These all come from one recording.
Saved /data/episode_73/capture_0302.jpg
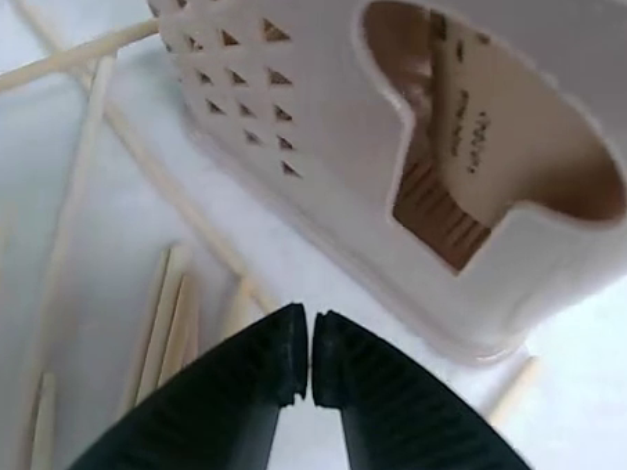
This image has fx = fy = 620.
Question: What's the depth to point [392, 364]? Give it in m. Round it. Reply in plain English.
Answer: Estimated at 0.12 m.

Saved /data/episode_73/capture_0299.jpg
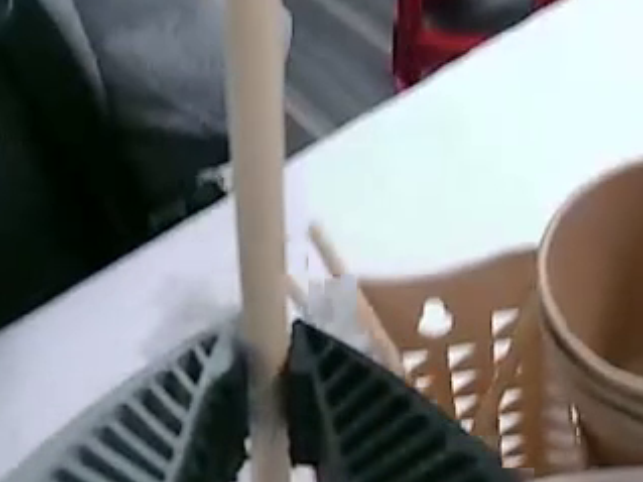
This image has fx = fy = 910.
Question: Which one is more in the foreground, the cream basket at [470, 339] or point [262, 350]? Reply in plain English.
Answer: The nearer one is point [262, 350].

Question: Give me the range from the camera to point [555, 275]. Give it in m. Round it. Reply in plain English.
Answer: Maybe 0.25 m.

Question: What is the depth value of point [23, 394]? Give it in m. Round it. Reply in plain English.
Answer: 0.50 m from the camera.

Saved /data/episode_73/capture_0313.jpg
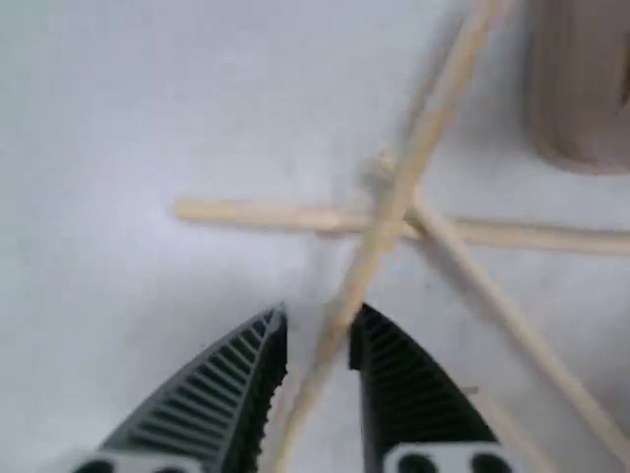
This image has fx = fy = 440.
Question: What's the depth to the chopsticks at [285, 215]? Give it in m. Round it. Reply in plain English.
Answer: It's about 0.12 m away.

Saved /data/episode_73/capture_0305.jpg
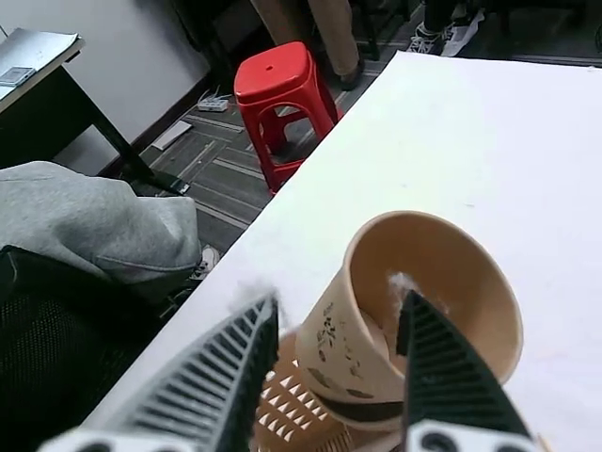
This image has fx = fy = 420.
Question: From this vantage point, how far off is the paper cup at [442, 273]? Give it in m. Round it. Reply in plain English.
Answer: Maybe 0.19 m.

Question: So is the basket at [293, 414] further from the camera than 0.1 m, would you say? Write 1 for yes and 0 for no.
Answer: 1

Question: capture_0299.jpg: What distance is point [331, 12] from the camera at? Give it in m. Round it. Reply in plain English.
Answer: It's 1.83 m away.

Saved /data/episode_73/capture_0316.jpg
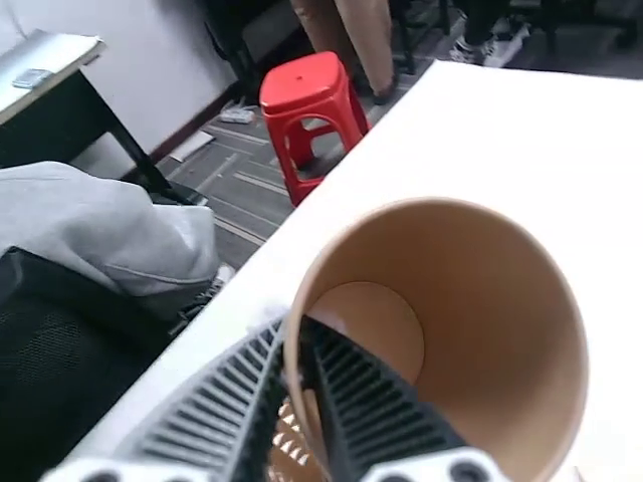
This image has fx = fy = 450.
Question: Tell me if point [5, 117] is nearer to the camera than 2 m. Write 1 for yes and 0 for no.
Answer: 1

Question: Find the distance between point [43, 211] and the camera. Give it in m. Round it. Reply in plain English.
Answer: Close to 0.46 m.

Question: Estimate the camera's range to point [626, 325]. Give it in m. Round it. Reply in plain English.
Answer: About 0.35 m.

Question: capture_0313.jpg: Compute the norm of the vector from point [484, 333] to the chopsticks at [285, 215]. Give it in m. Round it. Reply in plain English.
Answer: About 0.07 m.

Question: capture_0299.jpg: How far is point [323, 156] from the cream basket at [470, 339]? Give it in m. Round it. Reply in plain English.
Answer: Best guess: 0.27 m.

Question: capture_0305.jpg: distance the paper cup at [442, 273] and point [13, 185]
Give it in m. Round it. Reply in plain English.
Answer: I'd say 0.47 m.

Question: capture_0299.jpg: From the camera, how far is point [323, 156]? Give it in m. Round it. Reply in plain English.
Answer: Estimated at 0.56 m.

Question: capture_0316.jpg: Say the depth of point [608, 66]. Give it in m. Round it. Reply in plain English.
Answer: 1.50 m from the camera.

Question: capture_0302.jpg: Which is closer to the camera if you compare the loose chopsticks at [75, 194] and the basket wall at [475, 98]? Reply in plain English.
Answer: The basket wall is the nearer one.

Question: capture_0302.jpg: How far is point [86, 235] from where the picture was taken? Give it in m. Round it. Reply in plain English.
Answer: I'd say 0.22 m.

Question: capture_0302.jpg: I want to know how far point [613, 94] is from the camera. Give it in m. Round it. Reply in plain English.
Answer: I'd estimate 0.07 m.

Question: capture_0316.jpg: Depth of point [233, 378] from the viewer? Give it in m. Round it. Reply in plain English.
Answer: Roughly 0.10 m.

